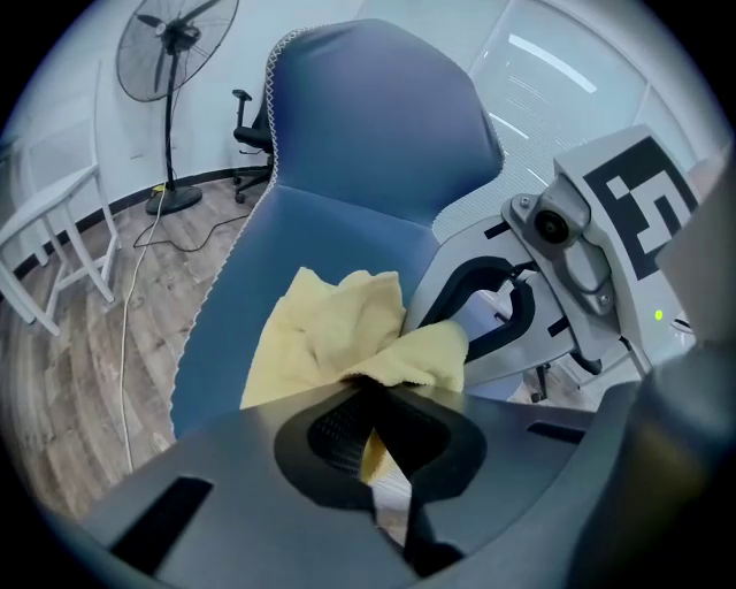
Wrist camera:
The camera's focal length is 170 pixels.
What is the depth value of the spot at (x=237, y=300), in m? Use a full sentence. The range from the camera to the spot at (x=237, y=300) is 0.117 m.
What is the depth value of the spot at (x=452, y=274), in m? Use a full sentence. The range from the camera to the spot at (x=452, y=274) is 0.102 m.
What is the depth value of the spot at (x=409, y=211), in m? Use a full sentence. The range from the camera to the spot at (x=409, y=211) is 0.354 m.
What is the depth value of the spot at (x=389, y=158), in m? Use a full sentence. The range from the camera to the spot at (x=389, y=158) is 0.262 m.
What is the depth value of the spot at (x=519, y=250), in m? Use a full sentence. The range from the camera to the spot at (x=519, y=250) is 0.081 m.
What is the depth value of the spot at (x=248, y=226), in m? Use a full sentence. The range from the camera to the spot at (x=248, y=226) is 0.176 m.
